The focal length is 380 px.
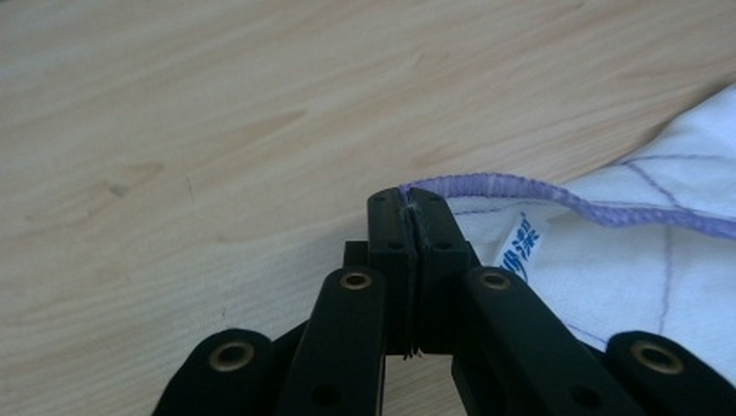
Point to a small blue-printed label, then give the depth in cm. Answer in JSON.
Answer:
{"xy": [519, 247], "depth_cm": 13.9}

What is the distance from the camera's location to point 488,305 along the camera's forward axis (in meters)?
0.07

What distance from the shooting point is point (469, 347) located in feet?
0.24

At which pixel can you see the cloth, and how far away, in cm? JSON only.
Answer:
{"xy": [625, 260], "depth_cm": 14.1}

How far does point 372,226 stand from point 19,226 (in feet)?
0.57

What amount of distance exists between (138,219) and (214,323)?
0.06 metres

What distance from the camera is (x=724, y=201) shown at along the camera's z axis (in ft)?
0.49

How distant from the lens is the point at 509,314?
64 mm

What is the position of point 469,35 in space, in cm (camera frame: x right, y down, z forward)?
(5.7, -9.7, 21.0)

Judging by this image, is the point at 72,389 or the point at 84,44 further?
the point at 84,44

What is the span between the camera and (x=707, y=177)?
154 mm

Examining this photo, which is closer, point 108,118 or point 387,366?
point 387,366

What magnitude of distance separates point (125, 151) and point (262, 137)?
68mm

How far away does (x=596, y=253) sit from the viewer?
0.14 m

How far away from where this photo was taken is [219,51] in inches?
8.54

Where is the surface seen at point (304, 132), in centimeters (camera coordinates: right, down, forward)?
(-3.1, -3.7, 18.3)

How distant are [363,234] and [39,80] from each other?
213mm

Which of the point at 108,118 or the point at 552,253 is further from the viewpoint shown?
the point at 108,118

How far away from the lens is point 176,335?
0.14 m
